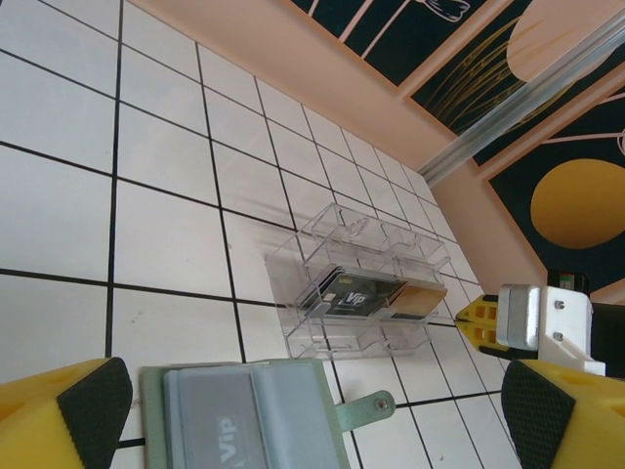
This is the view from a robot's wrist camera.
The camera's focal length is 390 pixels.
(1) Facing the same way as the lens, would the pale grey card at [210, 415] be off to your left or right?
Solution: Left
(2) To centre the pale grey card at [210, 415], which direction would be counterproductive to pan, left or right?
Solution: Right
